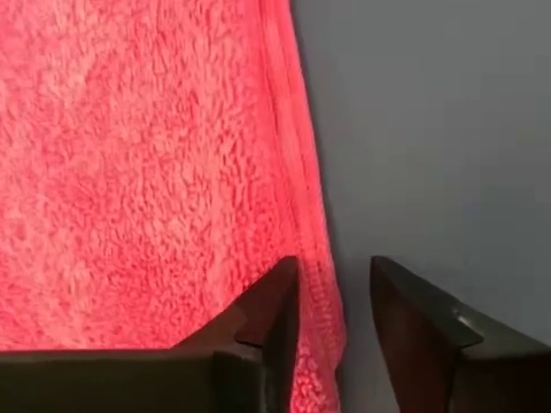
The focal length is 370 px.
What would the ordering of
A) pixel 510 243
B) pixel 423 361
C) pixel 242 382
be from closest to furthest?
pixel 242 382
pixel 423 361
pixel 510 243

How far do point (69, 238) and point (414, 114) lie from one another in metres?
0.123

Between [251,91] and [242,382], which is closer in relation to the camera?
[242,382]

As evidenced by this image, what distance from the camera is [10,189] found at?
0.140 m

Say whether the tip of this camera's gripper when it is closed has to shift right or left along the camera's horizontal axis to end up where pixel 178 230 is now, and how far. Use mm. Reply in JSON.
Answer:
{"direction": "left", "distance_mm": 47}

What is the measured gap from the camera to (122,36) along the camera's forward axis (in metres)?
0.123

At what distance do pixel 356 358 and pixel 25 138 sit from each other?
5.36 inches

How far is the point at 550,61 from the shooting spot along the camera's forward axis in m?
0.099

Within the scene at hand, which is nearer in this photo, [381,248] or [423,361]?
[423,361]

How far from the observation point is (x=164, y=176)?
11.9 cm

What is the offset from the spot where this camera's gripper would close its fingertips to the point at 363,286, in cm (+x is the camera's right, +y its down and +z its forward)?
(1.0, 0.5, 0.3)

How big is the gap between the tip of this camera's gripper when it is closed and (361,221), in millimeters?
19

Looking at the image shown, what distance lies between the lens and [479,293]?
0.102 metres

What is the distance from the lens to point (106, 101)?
126 mm

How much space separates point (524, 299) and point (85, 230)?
0.139 metres

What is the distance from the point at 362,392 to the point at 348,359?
12 millimetres

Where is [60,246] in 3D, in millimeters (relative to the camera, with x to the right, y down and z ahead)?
(-75, 14, 134)

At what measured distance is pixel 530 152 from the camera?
9.9cm

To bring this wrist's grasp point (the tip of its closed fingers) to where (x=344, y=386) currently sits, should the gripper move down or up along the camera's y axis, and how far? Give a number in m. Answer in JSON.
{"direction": "down", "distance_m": 0.035}

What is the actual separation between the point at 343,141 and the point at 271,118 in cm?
2.5

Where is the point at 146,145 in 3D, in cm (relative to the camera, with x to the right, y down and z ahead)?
(-4.1, -2.0, 12.1)

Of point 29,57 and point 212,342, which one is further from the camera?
point 29,57

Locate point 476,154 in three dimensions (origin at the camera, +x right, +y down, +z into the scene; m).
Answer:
(0.059, -0.015, 0.105)

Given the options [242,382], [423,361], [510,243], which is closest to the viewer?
[242,382]

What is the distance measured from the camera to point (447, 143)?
10.8 centimetres

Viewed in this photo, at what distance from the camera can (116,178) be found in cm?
12.5
